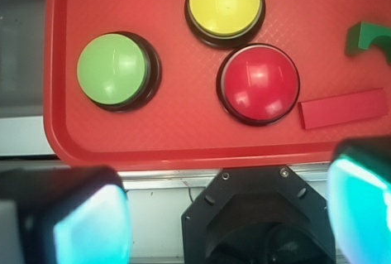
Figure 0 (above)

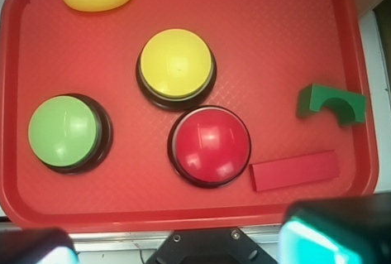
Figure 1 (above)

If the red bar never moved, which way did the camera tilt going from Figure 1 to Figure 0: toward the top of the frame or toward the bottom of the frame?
toward the bottom of the frame
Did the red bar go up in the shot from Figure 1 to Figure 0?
yes
